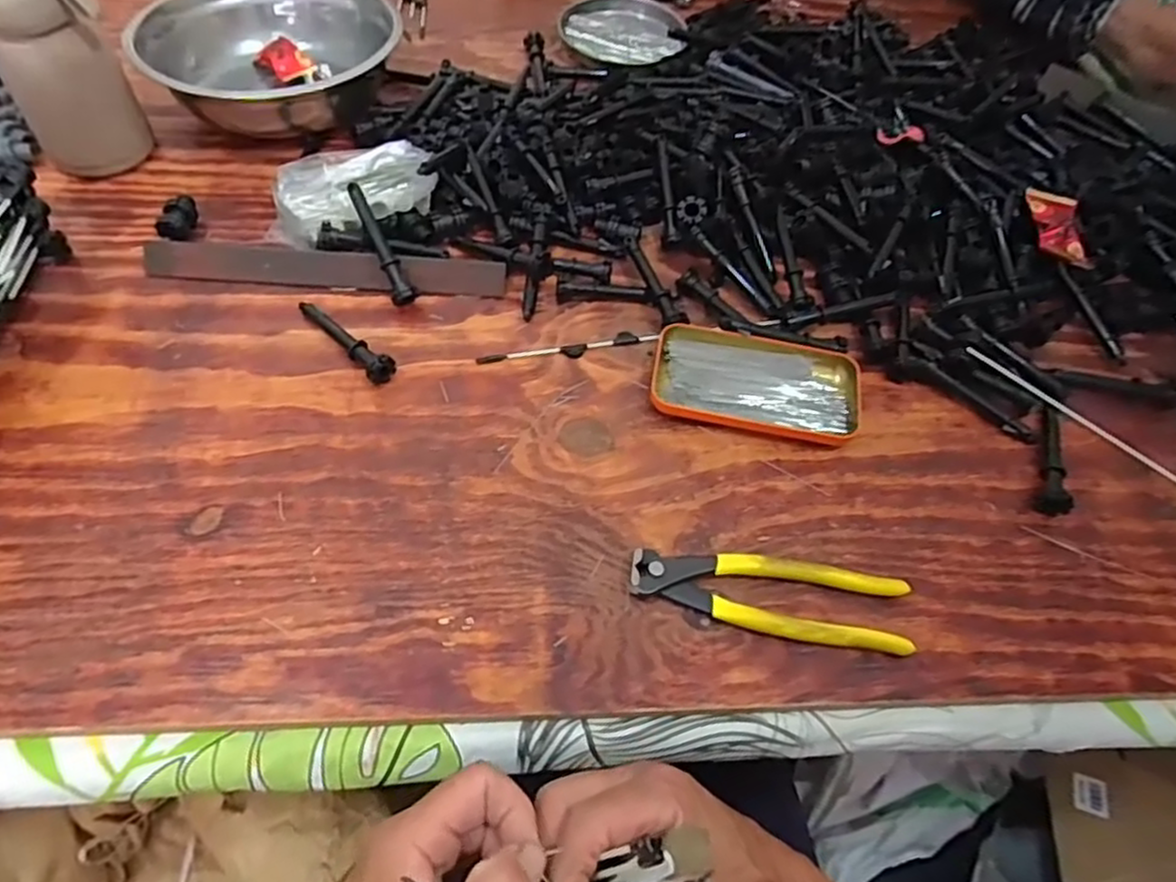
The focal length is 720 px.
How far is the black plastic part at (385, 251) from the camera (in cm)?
52.8
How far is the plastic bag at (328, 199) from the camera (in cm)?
56.1
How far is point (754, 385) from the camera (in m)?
0.497
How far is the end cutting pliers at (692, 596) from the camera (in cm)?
42.3
